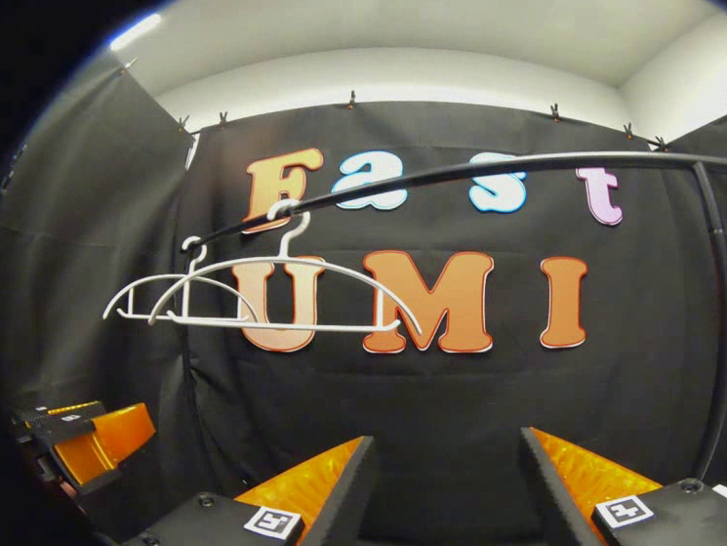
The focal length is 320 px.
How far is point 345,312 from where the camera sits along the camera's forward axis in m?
0.918

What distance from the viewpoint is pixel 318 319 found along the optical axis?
93.2 cm

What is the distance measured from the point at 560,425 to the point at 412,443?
1.580 ft

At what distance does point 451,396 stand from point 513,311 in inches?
13.40

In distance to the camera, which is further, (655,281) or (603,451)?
(655,281)

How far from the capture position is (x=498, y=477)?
71.7 cm

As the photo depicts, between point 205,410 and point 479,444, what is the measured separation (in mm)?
950

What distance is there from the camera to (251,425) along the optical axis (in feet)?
3.018

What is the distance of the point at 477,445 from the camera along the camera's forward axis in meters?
0.755

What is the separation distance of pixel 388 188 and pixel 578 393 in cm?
90.6

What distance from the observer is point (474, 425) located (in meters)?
0.771

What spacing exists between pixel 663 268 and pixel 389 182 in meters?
1.136

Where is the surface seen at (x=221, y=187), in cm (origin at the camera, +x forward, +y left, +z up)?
(108.7, 57.1, 38.2)

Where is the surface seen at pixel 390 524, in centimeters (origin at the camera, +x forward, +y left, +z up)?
(75.0, -2.3, -97.9)

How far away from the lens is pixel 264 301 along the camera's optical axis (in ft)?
3.175

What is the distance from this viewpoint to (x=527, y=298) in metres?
0.824

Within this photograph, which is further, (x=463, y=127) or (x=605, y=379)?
(x=463, y=127)

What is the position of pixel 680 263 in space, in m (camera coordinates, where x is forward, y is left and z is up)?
(0.743, -1.214, 0.094)

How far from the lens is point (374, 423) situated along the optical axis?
0.832 metres

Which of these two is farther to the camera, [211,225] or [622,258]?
[211,225]

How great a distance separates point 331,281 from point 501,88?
4.813 ft
